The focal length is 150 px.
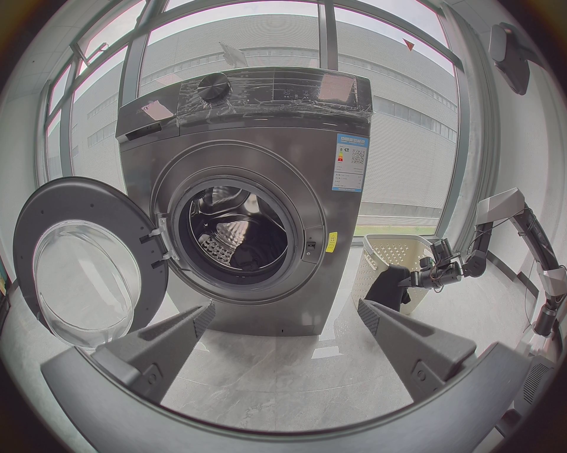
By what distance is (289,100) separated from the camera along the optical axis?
0.218m

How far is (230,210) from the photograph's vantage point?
0.601 meters

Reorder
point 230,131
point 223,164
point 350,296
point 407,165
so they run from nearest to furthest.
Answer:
1. point 230,131
2. point 223,164
3. point 350,296
4. point 407,165

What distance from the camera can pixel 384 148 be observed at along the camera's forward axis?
96.3cm

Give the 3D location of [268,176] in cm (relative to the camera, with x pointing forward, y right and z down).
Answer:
(29.5, -2.9, -9.7)

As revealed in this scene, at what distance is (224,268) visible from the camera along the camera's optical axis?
1.552 feet

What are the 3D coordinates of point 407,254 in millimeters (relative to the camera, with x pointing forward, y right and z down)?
(690, 684, 158)

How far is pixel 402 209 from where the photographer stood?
1168 mm

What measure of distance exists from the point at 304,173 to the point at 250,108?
0.511 feet

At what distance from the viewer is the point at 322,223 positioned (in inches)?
13.08

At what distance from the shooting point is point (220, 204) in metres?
0.601

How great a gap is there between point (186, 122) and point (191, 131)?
2.3 cm

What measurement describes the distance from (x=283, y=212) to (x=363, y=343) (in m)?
0.661

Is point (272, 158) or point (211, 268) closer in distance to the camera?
point (272, 158)

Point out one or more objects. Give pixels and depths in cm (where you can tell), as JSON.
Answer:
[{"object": "drum", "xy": [237, 233]}, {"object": "basket", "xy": [392, 238], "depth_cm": 66.9}]

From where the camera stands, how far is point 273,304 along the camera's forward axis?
0.450m

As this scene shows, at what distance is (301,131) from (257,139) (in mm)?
80

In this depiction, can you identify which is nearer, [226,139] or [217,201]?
[226,139]
